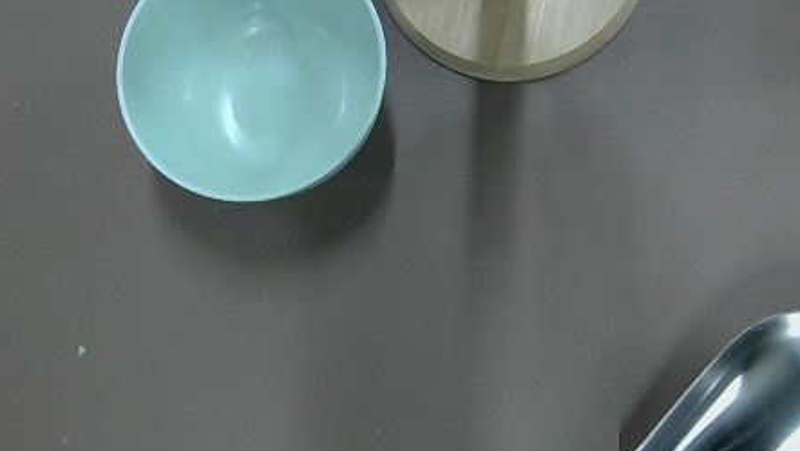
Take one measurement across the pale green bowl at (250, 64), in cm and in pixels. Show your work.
True span ~ 13.2 cm
Edge pixels: (118, 68), (384, 68)
Span in the image = 384 - 118 = 266 px
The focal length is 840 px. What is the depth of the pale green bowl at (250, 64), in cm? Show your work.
Depth = focal length * true span / span in the image = 840 * 13.2 / 266 = 41.7 cm
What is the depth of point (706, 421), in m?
0.407
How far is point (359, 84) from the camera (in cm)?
43.7
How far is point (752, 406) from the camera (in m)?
0.408
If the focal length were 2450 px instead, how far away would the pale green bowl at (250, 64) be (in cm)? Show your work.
Depth = focal length * true span / span in the image = 2450 * 13.2 / 266 = 121.6 cm
